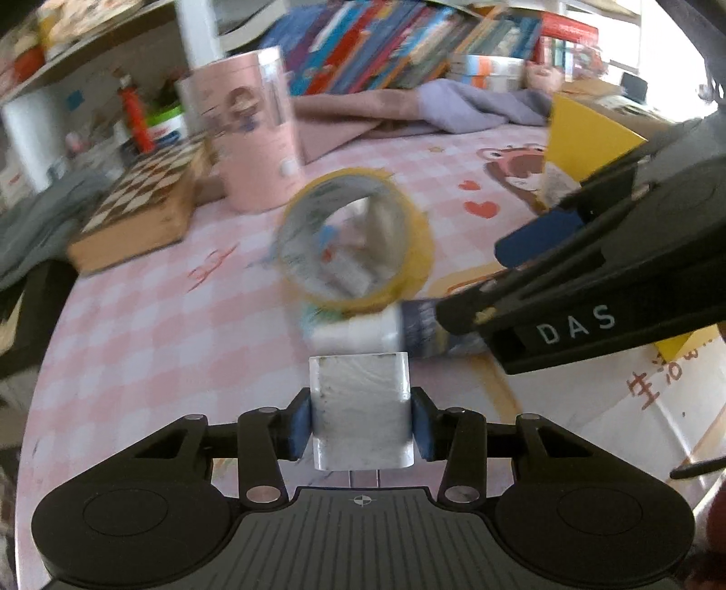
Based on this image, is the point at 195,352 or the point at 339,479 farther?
the point at 195,352

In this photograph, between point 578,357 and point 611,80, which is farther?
point 611,80

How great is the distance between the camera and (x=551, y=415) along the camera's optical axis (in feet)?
0.537

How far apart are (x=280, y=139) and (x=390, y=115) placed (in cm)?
20.6

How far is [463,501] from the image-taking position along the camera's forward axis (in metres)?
0.058

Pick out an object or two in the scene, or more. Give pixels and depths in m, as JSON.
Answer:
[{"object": "white charger block", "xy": [361, 404], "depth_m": 0.133}, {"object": "pink checked table", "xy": [159, 327], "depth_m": 0.234}]

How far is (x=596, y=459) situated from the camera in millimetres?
62

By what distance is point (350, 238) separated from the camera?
28.2cm

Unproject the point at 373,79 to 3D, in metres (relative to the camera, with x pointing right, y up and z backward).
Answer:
(0.016, 0.424, -0.509)

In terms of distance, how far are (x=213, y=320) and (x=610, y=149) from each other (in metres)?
0.329

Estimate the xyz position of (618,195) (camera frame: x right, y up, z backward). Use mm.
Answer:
(106, 50, -106)

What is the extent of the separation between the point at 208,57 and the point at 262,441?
0.510m

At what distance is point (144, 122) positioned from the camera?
425mm

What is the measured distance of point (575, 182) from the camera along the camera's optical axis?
0.241 metres

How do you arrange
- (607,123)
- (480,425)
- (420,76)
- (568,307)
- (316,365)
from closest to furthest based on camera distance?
(568,307)
(480,425)
(316,365)
(607,123)
(420,76)

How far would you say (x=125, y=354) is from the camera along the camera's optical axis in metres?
0.218

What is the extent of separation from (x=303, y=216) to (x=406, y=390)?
13.6cm

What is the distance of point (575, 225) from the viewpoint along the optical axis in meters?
0.128
